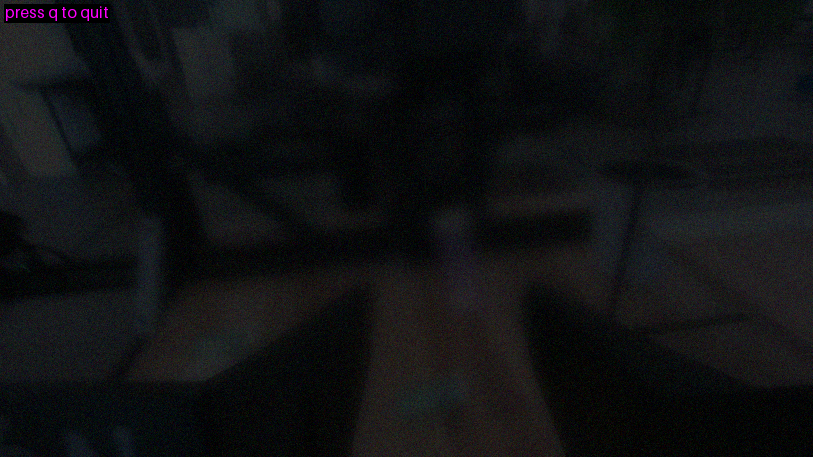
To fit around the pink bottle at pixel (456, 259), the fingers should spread 2.3 cm.
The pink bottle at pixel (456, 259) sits 25.7 cm from the camera.
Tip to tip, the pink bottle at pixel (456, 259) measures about 6.5 cm.
